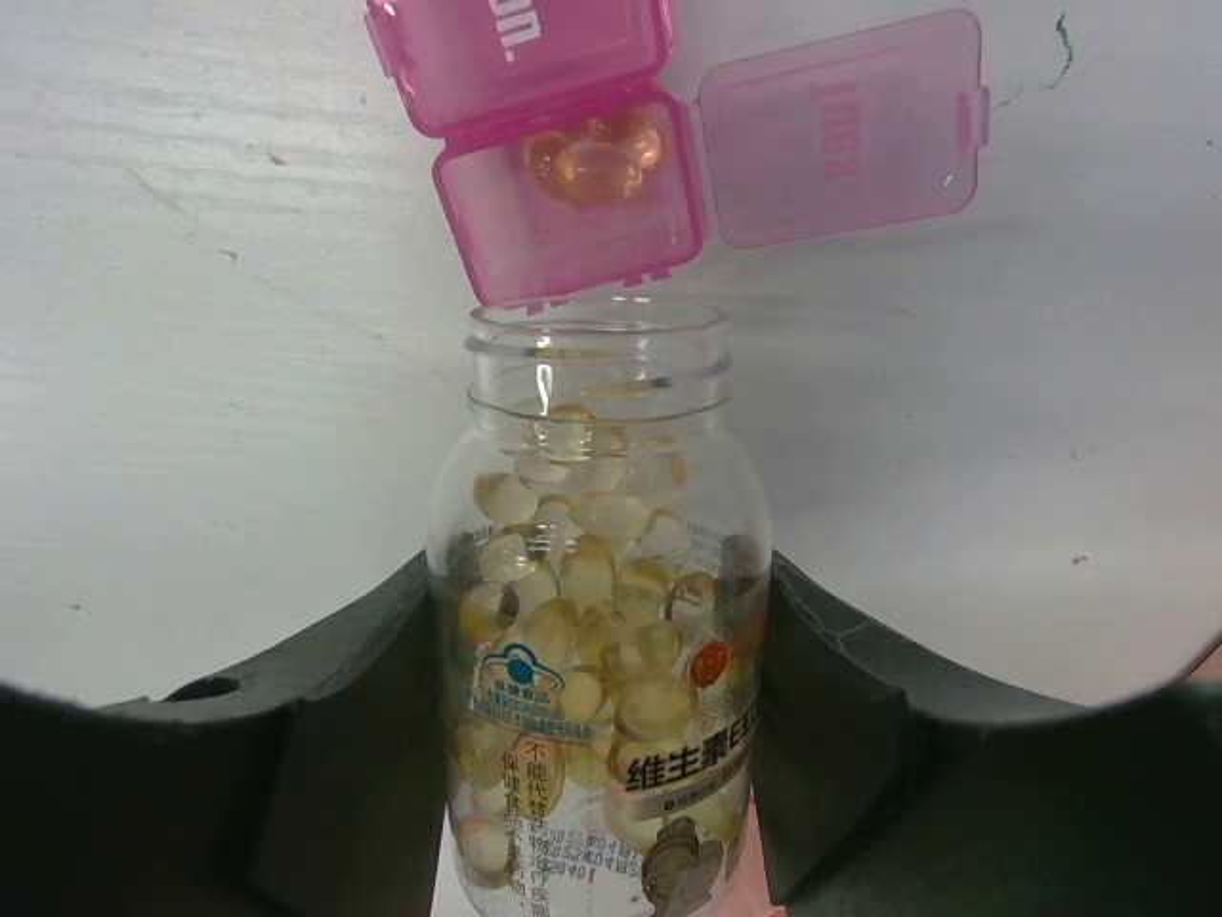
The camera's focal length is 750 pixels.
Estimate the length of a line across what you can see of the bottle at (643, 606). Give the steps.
Actual size ~ 4.8 cm
Endpoints: (434, 606), (766, 606)
Apparent size = 766 - 434 = 332 px
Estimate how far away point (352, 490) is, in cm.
17.0
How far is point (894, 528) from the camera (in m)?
0.18
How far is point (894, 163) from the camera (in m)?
0.11
